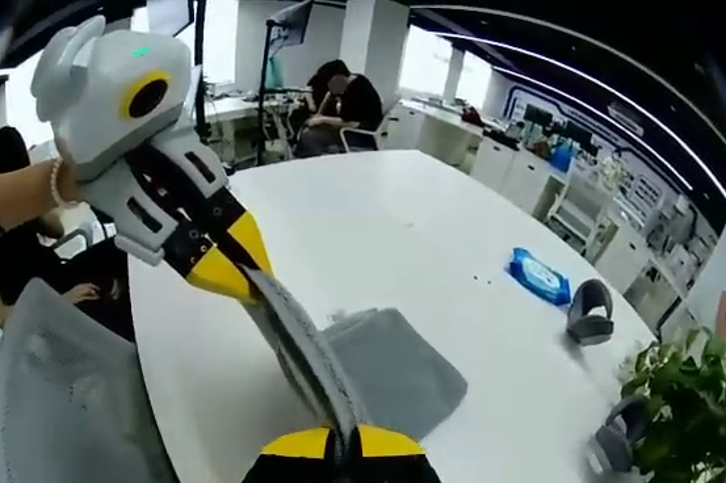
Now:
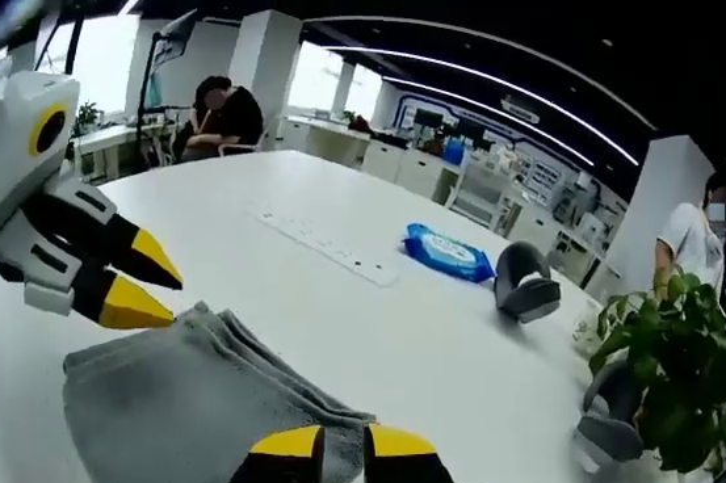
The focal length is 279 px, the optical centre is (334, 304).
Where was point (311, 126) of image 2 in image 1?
[426, 115]
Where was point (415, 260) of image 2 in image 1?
[515, 279]
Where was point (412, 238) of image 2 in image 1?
[516, 262]
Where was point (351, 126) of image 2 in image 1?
[464, 117]
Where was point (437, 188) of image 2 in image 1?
[543, 194]
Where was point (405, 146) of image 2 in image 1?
[515, 146]
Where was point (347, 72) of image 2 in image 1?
[456, 58]
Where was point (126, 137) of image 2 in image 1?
[246, 112]
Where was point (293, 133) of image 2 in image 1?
[408, 119]
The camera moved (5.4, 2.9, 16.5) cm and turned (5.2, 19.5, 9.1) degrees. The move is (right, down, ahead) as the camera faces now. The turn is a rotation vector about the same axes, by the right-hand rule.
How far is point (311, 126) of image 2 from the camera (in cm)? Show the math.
In image 1: (426, 115)
Lens distortion: too large to triangulate
Depth ≈ 266.6 cm
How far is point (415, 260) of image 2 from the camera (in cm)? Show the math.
In image 1: (515, 279)
Lens distortion: too large to triangulate
Depth ≈ 46.7 cm
